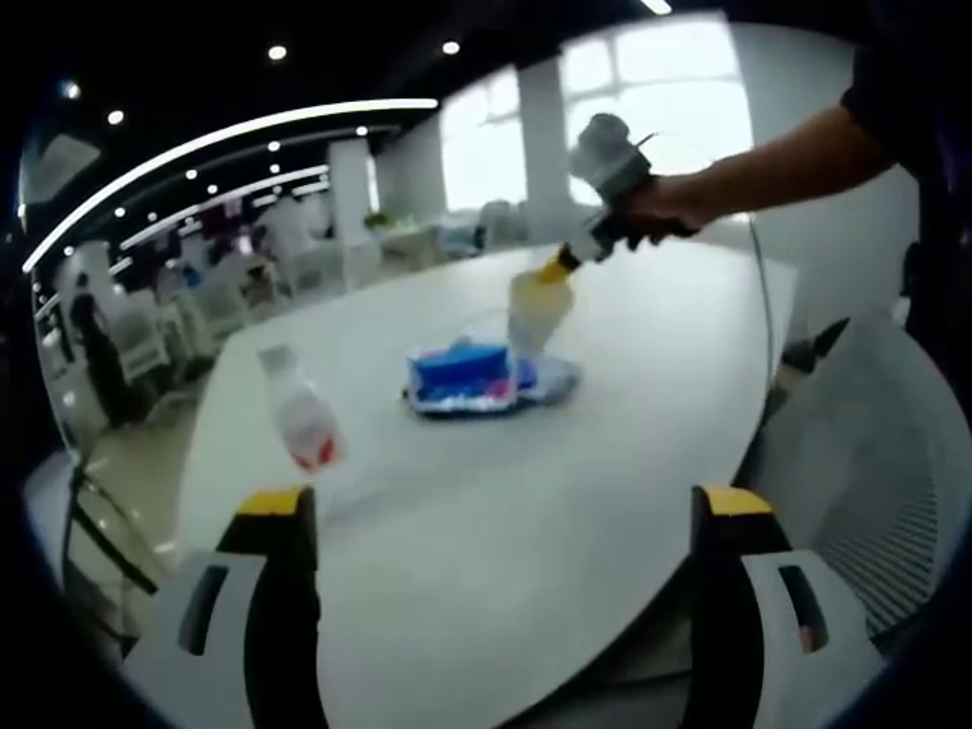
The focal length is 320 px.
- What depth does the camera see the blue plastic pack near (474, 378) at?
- 16.6 inches.
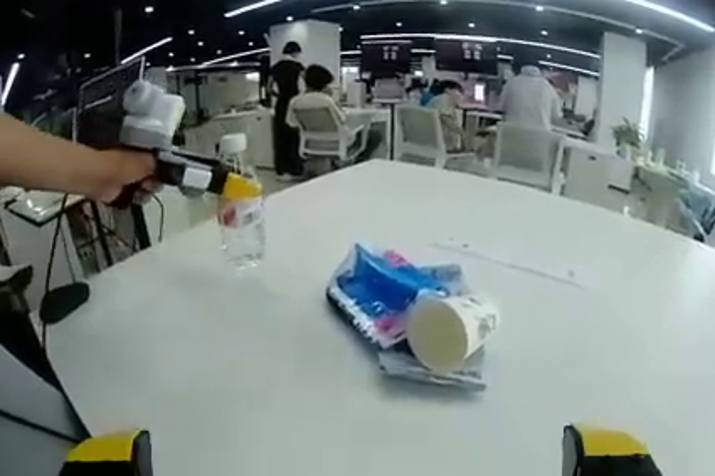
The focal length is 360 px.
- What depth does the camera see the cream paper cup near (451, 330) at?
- 12.1 inches.
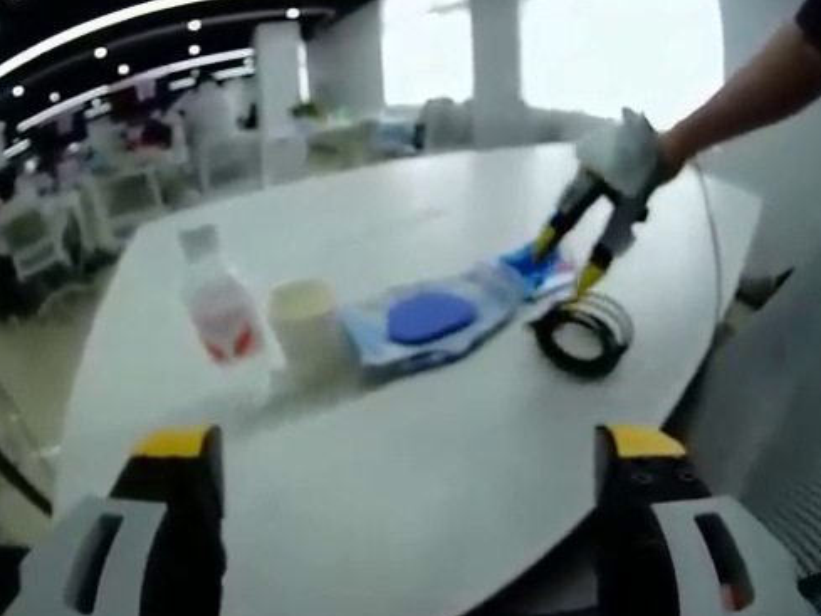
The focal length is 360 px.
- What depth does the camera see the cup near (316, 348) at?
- 12.4 inches.
